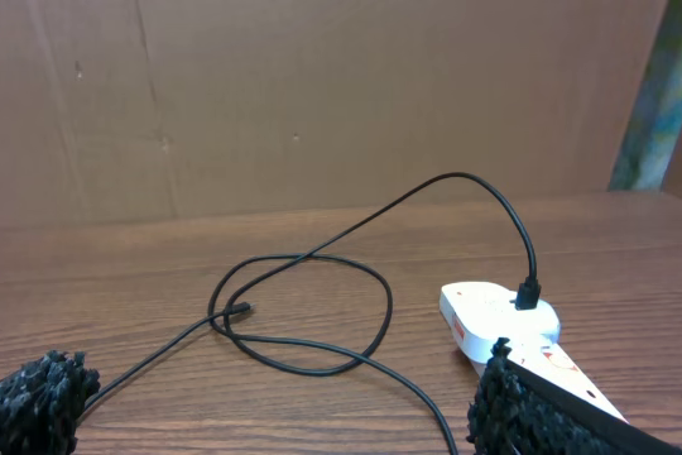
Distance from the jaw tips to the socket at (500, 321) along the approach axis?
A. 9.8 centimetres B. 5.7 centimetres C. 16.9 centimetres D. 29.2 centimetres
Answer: C. 16.9 centimetres
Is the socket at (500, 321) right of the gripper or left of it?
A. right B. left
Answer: A. right
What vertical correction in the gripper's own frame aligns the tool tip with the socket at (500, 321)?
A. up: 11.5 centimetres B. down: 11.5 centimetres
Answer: B. down: 11.5 centimetres
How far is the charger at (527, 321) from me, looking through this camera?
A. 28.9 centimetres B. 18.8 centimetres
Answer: A. 28.9 centimetres
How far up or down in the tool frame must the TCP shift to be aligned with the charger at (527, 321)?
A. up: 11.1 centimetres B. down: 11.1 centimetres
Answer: B. down: 11.1 centimetres
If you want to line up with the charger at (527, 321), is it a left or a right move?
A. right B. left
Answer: A. right
